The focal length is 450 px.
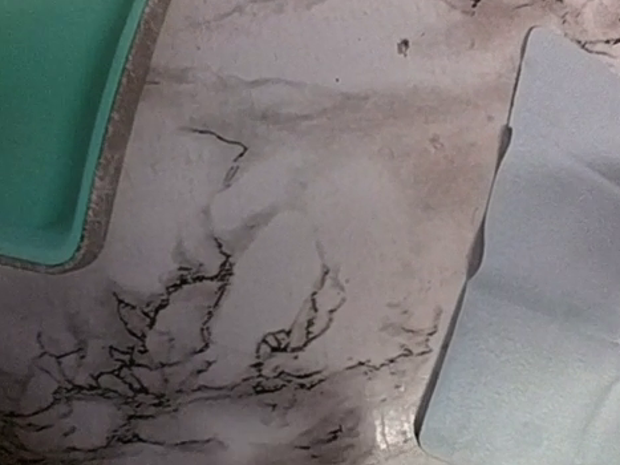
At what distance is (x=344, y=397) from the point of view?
108mm

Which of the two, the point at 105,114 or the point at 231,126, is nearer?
the point at 105,114

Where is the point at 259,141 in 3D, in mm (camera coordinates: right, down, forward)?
(-12, -22, 108)

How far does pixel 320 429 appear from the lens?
10.7 centimetres

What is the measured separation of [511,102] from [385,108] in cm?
3.9

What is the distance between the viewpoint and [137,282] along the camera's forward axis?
0.10 m

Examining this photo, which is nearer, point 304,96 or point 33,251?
point 33,251

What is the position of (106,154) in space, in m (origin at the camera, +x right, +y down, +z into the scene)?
(-0.043, -0.017, 0.088)

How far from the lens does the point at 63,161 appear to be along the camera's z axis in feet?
0.33

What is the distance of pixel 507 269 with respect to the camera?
0.12 meters

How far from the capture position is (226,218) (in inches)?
4.17

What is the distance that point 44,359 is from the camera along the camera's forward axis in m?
0.10

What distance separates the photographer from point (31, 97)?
0.10 m

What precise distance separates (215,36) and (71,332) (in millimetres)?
83

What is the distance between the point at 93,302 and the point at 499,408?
0.11 meters

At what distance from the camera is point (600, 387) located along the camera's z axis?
12.0cm

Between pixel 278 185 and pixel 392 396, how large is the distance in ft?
0.20

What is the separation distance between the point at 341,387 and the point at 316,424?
0.01m

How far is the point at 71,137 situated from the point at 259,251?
5.6cm

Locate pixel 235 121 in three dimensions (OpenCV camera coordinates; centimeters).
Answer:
(-1.8, -2.7, 10.7)

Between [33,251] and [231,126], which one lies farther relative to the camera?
[231,126]
